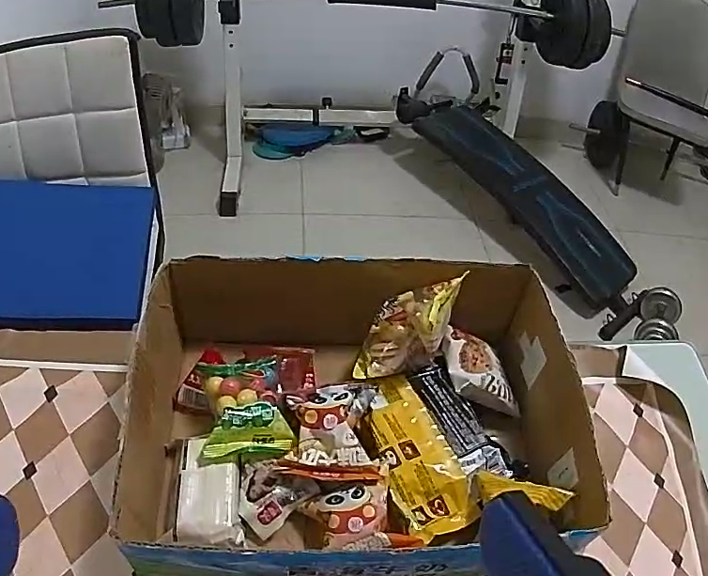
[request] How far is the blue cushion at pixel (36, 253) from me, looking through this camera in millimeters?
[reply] 823 millimetres
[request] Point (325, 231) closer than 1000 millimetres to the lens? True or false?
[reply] false
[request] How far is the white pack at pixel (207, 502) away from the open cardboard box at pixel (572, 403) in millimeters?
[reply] 273 millimetres
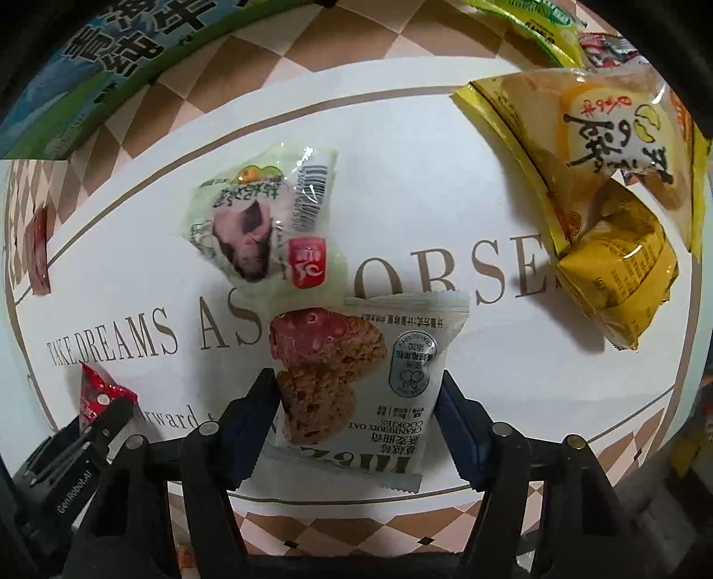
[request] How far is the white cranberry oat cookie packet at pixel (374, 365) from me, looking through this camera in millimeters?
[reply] 110 millimetres
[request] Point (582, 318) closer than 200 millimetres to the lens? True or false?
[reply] true
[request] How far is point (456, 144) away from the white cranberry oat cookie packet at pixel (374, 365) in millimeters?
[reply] 108 millimetres
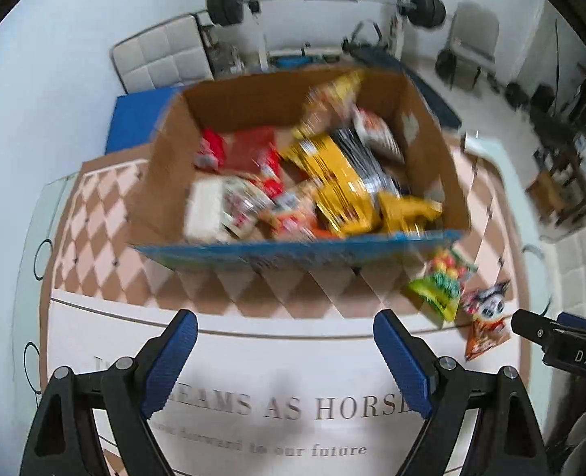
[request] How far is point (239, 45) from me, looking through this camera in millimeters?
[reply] 1395 millimetres
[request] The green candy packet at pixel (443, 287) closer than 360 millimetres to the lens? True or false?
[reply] true
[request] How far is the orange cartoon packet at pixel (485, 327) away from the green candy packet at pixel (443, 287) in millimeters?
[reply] 83 millimetres
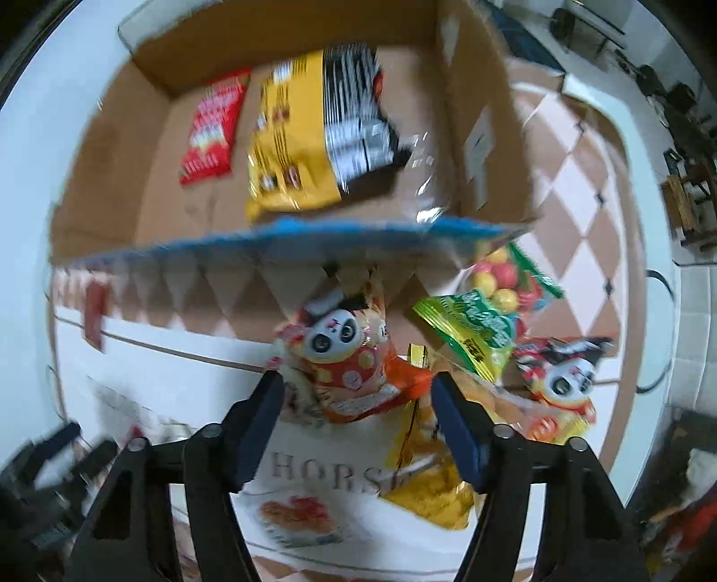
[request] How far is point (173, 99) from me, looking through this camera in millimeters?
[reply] 211 millimetres
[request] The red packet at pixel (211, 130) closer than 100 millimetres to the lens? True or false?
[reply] false
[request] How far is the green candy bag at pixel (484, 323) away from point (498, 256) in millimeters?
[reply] 47 millimetres
